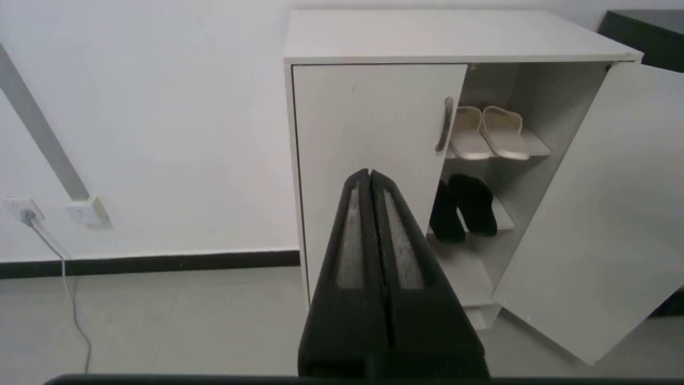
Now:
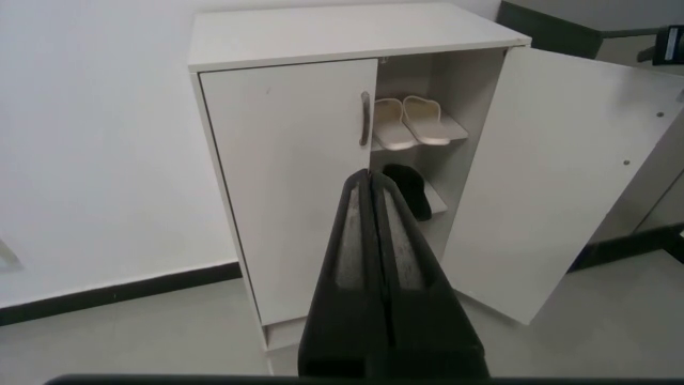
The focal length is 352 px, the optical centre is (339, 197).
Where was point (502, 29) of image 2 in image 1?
[609, 42]
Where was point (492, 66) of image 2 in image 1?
[590, 81]
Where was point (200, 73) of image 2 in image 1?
[293, 65]
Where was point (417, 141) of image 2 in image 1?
[493, 153]
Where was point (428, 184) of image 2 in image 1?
[496, 199]
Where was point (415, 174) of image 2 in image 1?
[483, 187]
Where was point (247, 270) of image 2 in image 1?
[305, 258]
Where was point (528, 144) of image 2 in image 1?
[621, 169]
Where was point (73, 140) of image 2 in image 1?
[168, 119]
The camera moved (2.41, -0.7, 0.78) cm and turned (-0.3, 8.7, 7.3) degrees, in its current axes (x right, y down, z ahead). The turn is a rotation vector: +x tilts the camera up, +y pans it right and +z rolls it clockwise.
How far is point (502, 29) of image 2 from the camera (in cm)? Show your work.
In image 1: (609, 42)
Lens distortion: small
With the camera's turn undone = (609, 42) rotated by (0.3, -8.7, -7.3) degrees = (514, 27)
Disparity in x = 514 - 502 = 12 px
Pixels from centre = 514 - 339 = 175 px
Depth = (focal length * move right - pixels from centre * move ahead) / disparity = (352 * 2.41 - 175 * 0.78) / 12 = (848.32 - 136.5) / 12 = 711.82 / 12 = 59.3 cm
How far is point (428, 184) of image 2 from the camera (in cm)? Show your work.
In image 1: (496, 199)
Lens distortion: small
With the camera's turn undone = (496, 199) rotated by (0.3, -8.7, -7.3) degrees = (435, 181)
Disparity in x = 435 - 428 = 7 px, too small to triangulate
Estimated depth ~ 95.2 cm
